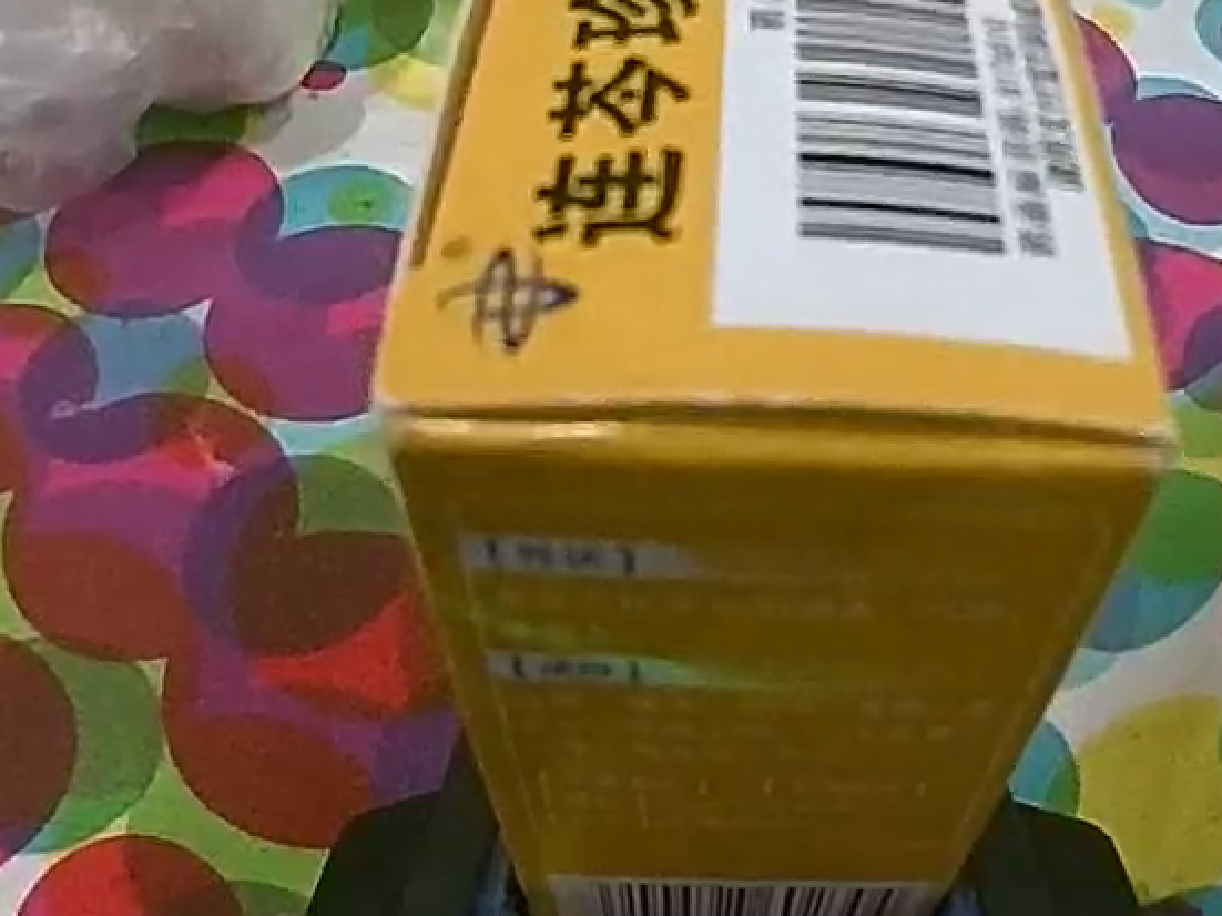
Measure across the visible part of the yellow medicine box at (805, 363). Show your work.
Physical size ≈ 2.9 cm
Edge pixels: (394, 448), (1137, 296)
Size in the image = √((1137 - 394)² + (448 - 296)²) = 758 px
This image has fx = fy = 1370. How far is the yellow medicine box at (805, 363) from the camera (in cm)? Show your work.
Distance = focal length · physical size / size in the image = 1370 · 2.9 / 758 = 5.2 cm
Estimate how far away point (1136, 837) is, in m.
0.118
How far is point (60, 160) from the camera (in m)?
0.158
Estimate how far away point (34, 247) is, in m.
0.164
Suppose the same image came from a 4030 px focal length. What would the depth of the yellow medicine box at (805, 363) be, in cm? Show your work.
Distance = focal length · physical size / size in the image = 4030 · 2.9 / 758 = 15.4 cm
